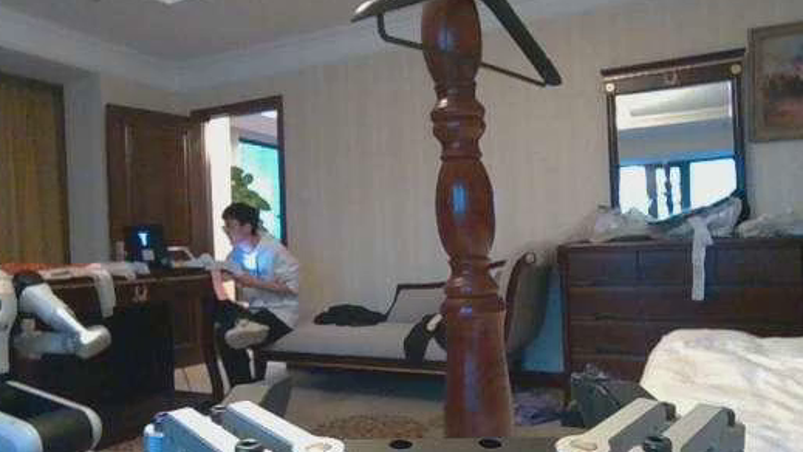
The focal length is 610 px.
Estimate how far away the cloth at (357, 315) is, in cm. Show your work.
Physical size ≈ 47.5 cm
Edges: (317, 315), (384, 315)
Apparent size = 384 - 317 = 67 px
Depth = focal length * physical size / apparent size = 610 * 47.5 / 67 = 432.5 cm
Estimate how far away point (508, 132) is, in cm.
390.4
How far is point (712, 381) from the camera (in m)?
1.190
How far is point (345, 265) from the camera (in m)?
4.451
